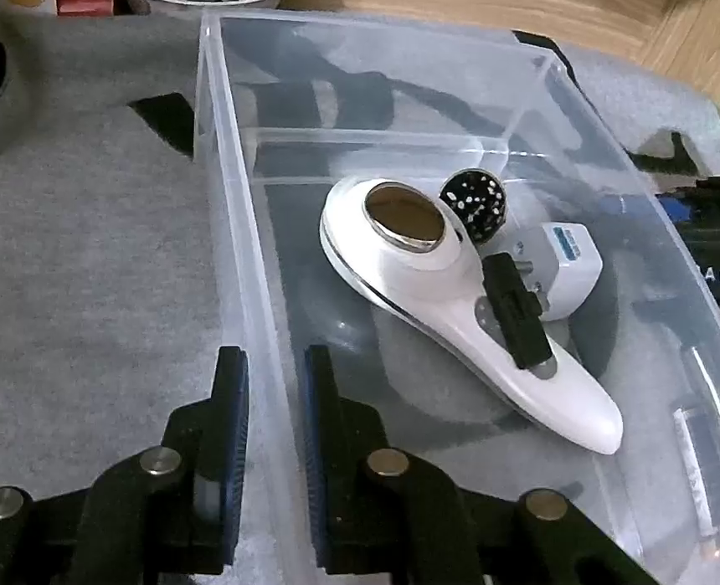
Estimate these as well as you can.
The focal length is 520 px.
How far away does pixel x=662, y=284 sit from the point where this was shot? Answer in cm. 17.3cm.
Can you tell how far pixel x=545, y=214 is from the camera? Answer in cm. 22.9cm.
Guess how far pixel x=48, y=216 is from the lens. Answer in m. 0.176m.
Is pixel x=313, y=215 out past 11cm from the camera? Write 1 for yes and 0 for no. 1
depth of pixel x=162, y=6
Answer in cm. 22.2cm.
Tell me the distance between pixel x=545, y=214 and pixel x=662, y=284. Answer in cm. 7.2cm.
